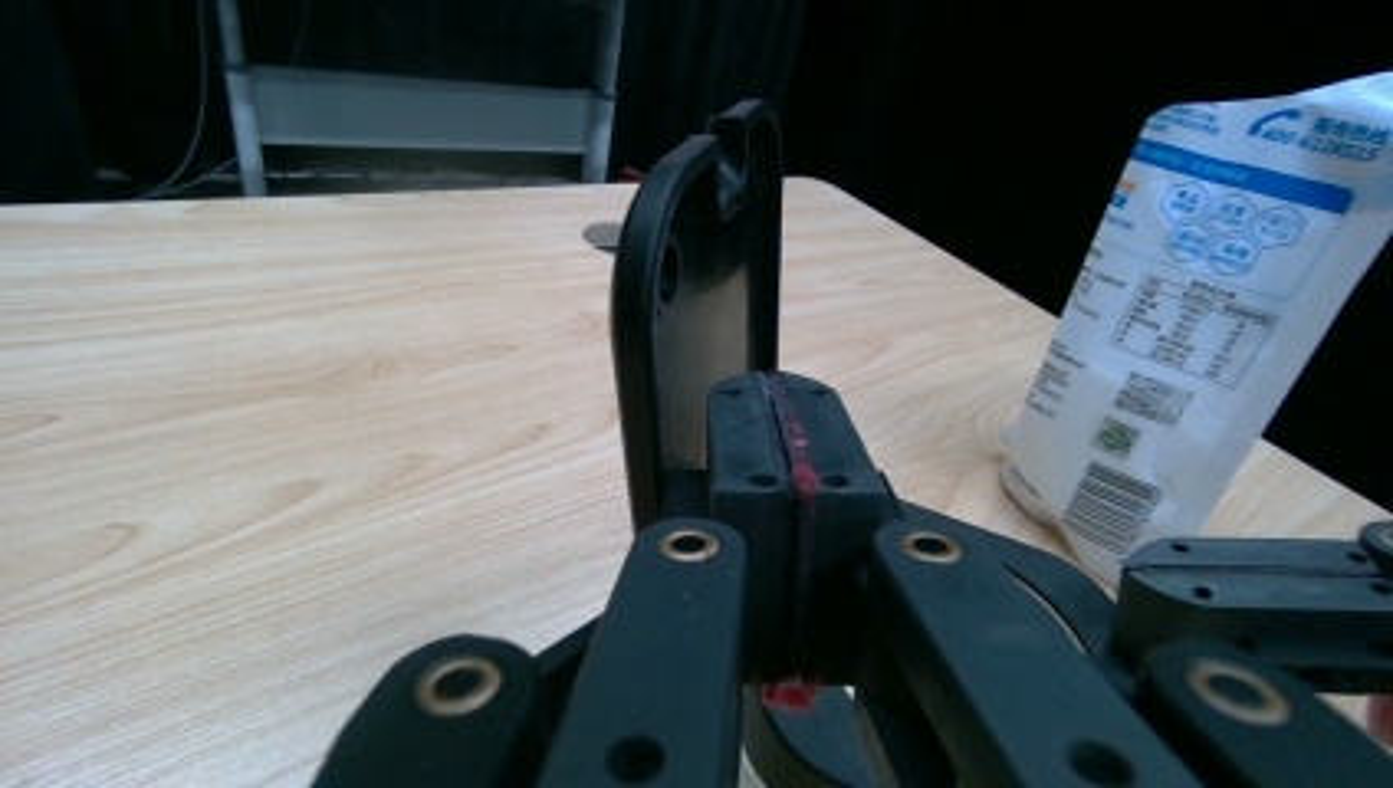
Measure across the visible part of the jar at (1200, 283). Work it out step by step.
Real span ≈ 16.8 cm
Opposite edges: (1046, 522), (1328, 87)
Apparent span = √((1328 − 1046)² + (522 − 87)²) = 518 px
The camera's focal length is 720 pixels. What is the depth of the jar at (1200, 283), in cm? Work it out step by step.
Distance = focal length × real span / apparent span = 720 × 16.8 / 518 = 23.4 cm
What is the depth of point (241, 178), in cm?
135.5
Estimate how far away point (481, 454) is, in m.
0.268
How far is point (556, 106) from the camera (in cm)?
160.3
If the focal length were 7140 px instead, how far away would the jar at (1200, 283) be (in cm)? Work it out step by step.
Distance = focal length × real span / apparent span = 7140 × 16.8 / 518 = 231.6 cm
